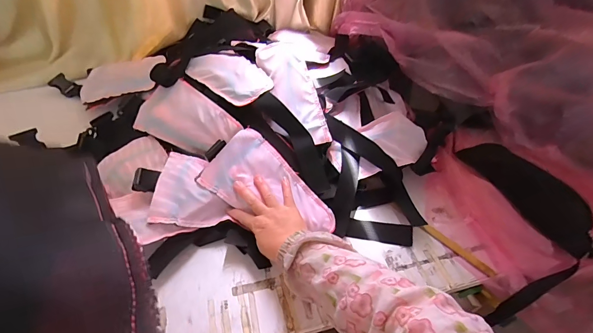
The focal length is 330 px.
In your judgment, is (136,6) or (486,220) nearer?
(486,220)

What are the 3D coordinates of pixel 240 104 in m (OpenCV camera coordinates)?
(-0.104, -0.117, 0.615)

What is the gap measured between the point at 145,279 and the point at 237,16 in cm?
99.4

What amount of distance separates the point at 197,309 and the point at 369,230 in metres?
0.321

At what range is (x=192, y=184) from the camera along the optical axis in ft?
1.864

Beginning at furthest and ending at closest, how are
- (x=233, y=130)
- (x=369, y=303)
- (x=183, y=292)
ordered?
(x=233, y=130)
(x=183, y=292)
(x=369, y=303)

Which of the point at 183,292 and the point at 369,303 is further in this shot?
the point at 183,292

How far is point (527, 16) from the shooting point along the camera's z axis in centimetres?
81.5

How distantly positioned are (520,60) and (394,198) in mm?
510

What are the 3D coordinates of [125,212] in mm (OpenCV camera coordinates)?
(-278, 75, 536)

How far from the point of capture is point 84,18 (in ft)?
2.799

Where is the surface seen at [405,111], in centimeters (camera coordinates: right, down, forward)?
(27.8, -14.0, 84.0)

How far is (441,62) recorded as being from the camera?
2.521ft

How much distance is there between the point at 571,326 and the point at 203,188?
27.40 inches

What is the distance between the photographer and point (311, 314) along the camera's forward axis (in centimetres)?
49.7

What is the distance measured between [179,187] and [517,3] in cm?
92.7

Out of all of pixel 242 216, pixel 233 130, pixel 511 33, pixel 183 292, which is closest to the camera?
pixel 183 292

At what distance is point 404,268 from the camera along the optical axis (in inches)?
21.97

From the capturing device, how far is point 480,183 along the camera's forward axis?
2.105 ft

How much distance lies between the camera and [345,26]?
91.7cm

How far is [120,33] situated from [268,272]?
759 mm

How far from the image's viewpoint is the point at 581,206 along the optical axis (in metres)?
0.621

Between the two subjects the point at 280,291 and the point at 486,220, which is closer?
the point at 280,291
